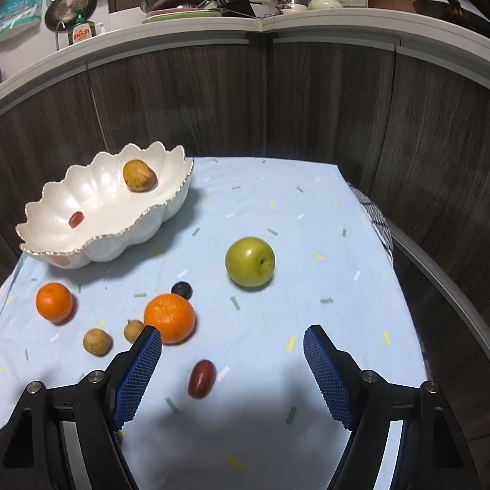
Prompt: teleop here, will the green apple fit between the pads at 9 cm open? (Y/N)
Response: Y

Prompt: Which one's nearer, the green apple or the red grape tomato? Use a full sentence.
Response: Between the green apple and the red grape tomato, the one more in the foreground is the red grape tomato.

Prompt: What's the range from the camera to the white scalloped bowl in centimetres? Use a full sentence.
Response: Along the camera's viewing axis, the white scalloped bowl is 24.6 cm out.

